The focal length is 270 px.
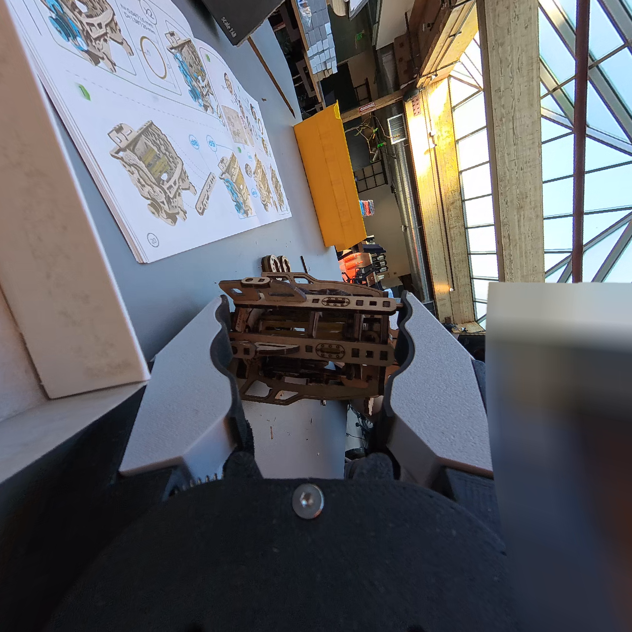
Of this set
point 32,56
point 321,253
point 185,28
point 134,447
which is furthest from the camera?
point 321,253

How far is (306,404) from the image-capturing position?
275mm

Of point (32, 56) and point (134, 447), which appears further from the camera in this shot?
point (32, 56)

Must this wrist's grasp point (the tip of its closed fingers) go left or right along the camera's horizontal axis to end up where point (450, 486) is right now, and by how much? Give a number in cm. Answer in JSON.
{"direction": "right", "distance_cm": 2.9}

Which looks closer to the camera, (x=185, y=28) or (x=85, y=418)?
(x=85, y=418)

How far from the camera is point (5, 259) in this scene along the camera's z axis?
63 millimetres

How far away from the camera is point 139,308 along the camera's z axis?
106 millimetres

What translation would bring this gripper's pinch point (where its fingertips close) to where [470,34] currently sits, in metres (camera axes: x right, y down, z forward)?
(2.819, -5.116, 4.683)

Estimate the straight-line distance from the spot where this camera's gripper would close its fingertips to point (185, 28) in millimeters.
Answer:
201

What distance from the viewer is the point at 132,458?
61 mm

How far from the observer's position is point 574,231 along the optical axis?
14.228 feet

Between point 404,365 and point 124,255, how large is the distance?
114mm

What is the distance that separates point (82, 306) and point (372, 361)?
4.01 inches

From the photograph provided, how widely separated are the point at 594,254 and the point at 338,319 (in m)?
7.140

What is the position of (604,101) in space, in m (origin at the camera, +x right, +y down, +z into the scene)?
(4.556, -3.396, 4.192)

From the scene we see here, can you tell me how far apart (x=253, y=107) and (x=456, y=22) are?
6.849m

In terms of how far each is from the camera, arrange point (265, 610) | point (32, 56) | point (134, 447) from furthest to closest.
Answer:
point (32, 56), point (134, 447), point (265, 610)

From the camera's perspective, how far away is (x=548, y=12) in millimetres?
4101

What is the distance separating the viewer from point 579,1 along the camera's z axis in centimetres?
312.0

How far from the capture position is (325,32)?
248.4 centimetres

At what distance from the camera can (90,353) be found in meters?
0.067

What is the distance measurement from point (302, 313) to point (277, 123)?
43.5cm

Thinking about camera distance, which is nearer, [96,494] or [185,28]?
[96,494]

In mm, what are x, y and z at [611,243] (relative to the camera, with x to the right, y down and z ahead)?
(5319, -1301, 4774)

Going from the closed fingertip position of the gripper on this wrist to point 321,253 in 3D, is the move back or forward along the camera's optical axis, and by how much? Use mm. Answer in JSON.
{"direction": "forward", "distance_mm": 432}

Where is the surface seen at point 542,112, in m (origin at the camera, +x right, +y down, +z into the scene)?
(4.115, -3.692, 4.808)

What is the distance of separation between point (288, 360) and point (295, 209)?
34.8 cm
